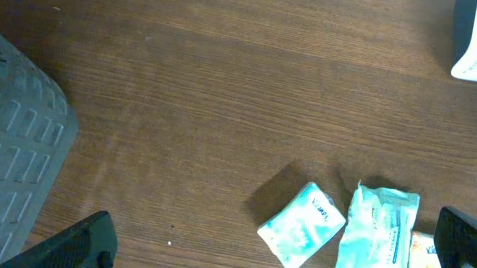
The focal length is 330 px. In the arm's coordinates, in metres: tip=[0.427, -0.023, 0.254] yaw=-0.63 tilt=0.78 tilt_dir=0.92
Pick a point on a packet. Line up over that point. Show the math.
Packet: pixel (298, 231)
Going straight down, the gripper lands at: (270, 223)
Offset right in the image ≈ 0.028 m
Offset up in the image ≈ -0.006 m
Image right, in the arm's axes = (cos(yaw), sin(yaw)) = (cos(-0.63), sin(-0.63)) = (0.808, -0.589)
Image up, in the arm's axes = (-sin(yaw), cos(yaw)) = (0.589, 0.808)
Move = offset right × image right + offset up × image up = 0.028 × (0.808, -0.589) + (-0.006) × (0.589, 0.808) = (0.019, -0.021) m
New position = tip + move = (0.427, -0.023) + (0.019, -0.021) = (0.446, -0.044) m
Length of the move = √(0.019² + (-0.021)²) = 0.028 m
Lined up to begin with (within 0.02 m)? 0.028 ≥ 0.02, so no
